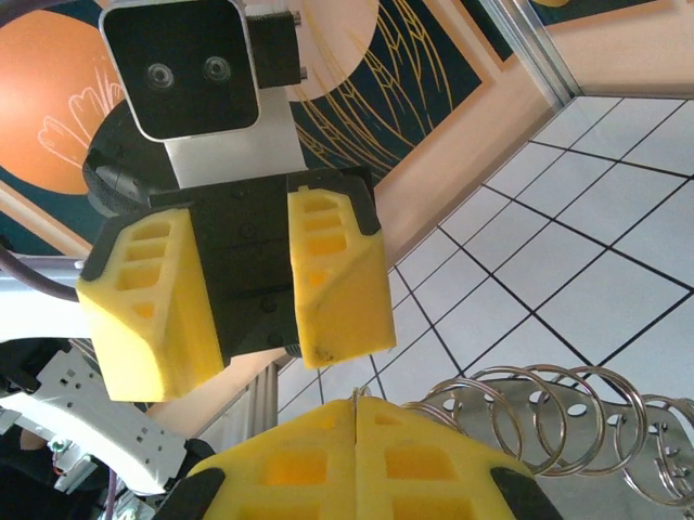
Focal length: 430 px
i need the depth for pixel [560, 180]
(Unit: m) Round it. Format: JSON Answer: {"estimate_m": 0.57}
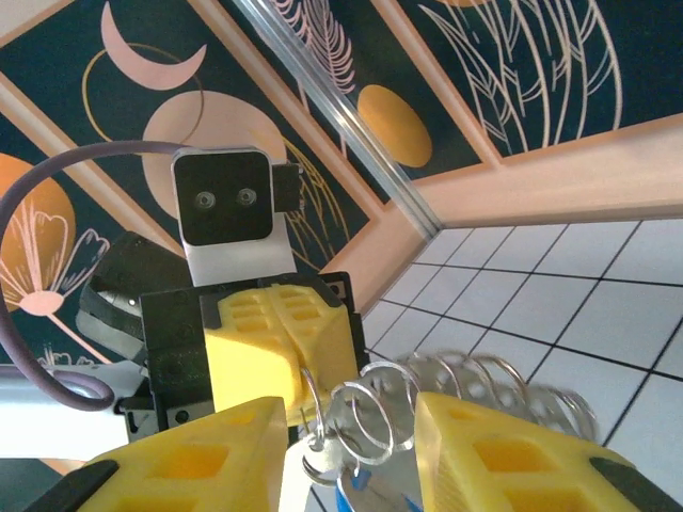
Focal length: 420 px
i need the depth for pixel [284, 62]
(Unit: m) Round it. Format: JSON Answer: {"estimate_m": 0.80}
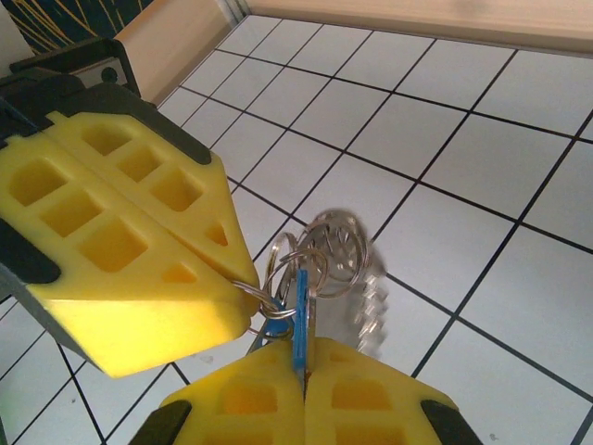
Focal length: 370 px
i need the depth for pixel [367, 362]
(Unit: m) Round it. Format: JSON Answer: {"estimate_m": 0.08}
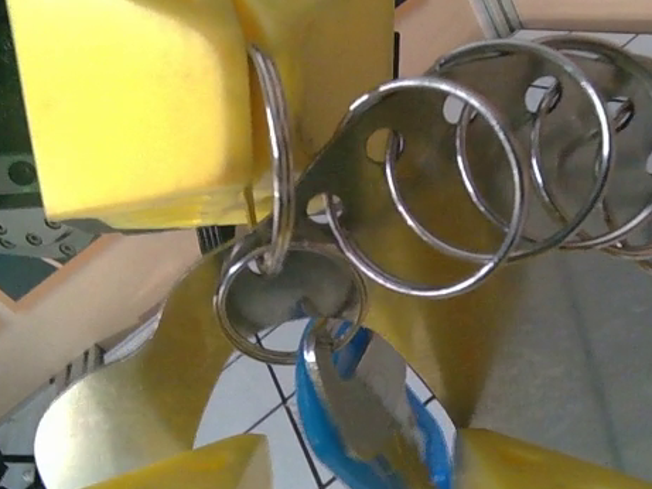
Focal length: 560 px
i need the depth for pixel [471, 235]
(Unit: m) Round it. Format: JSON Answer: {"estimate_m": 0.09}
